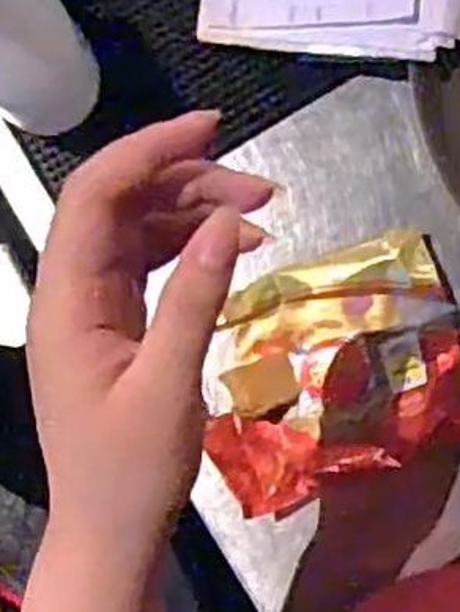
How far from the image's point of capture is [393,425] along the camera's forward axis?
566mm

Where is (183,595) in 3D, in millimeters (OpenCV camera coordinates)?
(-29, 175, 575)

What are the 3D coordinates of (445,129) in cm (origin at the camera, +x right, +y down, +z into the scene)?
(12.7, -10.3, 57.6)

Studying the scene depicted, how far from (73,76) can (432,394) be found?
27.4 cm

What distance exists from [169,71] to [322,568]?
307 millimetres

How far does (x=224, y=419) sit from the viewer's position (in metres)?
0.574

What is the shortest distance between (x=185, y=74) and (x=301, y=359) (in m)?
0.179

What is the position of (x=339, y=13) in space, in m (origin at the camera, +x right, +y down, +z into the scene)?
(0.063, -0.163, 0.564)

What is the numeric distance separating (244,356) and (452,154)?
0.171 m

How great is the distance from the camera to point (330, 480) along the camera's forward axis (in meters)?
0.570

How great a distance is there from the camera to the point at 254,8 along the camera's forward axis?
1.895ft

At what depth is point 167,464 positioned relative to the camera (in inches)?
12.38

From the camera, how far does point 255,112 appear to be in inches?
23.29

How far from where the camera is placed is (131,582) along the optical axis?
329 mm

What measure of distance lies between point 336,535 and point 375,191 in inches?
8.25

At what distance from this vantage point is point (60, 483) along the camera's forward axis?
1.072 feet

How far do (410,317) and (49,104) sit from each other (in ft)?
0.783

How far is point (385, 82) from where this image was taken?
585 millimetres
